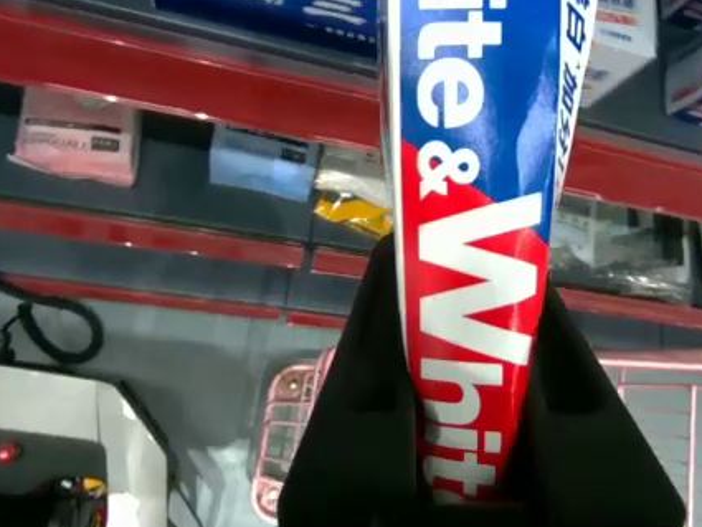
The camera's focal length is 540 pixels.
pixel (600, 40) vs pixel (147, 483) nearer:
pixel (600, 40)
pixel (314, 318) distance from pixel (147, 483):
39.3 cm
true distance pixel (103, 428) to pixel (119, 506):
11.7 cm
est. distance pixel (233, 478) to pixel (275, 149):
70.7 cm
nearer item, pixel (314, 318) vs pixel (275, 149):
pixel (275, 149)
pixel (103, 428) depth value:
85.1 cm
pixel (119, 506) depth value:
82.6 cm
